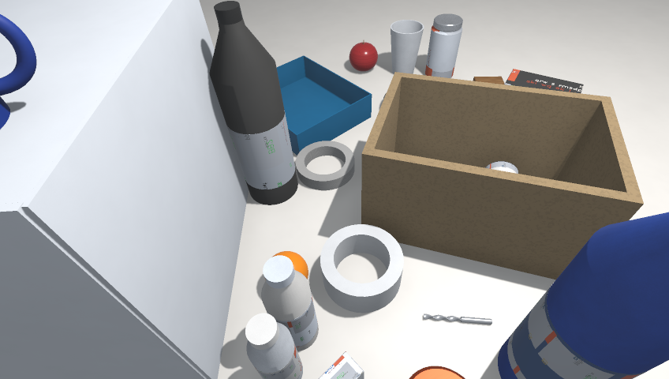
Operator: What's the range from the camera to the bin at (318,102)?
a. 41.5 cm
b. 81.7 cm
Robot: b. 81.7 cm
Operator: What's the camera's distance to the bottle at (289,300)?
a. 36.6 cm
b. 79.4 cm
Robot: a. 36.6 cm
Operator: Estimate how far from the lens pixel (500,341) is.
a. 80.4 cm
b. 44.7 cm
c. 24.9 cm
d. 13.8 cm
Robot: b. 44.7 cm
